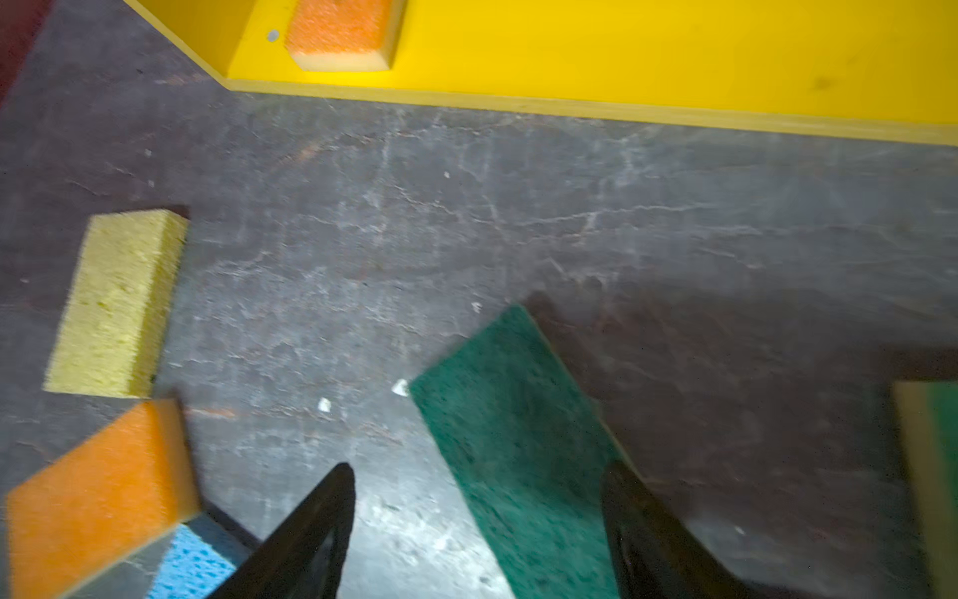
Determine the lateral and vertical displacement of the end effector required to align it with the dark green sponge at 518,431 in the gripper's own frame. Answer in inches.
Right 0.9 in, down 1.4 in.
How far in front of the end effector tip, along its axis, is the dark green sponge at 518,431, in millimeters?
48 mm.
